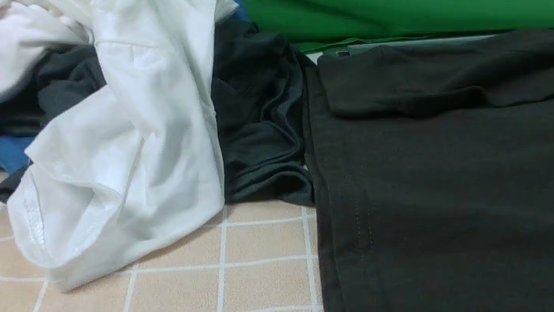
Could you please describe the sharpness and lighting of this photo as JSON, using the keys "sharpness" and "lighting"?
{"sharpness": "slightly soft", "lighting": "even indoor-style light"}

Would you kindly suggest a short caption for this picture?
Assorted fabric on a checked surface

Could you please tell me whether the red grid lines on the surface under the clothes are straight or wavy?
The grid lines are white, and roughly straight.

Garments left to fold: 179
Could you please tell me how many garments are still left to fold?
There are 179 garments left to fold.

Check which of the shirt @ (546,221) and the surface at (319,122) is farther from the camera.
surface at (319,122)

